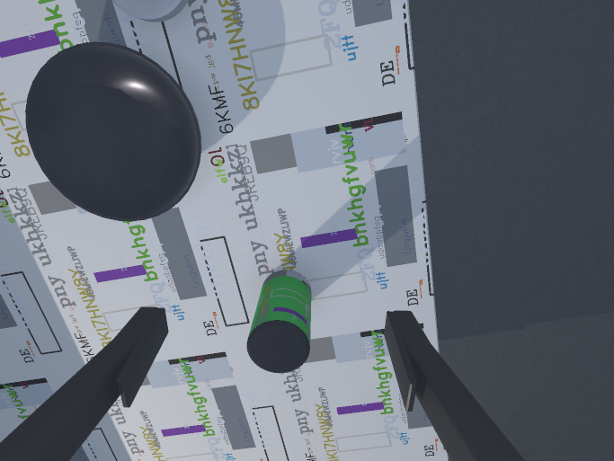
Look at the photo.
sensor-to-can at (x=281, y=323) distance ... 378 millimeters.
depth excess of point (x=600, y=394) over point (x=404, y=63) ... 1310 millimeters.
Distance (the bowl at (x=113, y=131), the can at (x=281, y=323)) ... 290 millimeters.
Euclidean distance point (x=320, y=75) to point (x=143, y=72) ... 185 millimeters.
the bowl at (x=113, y=131) camera distance ... 429 millimeters.
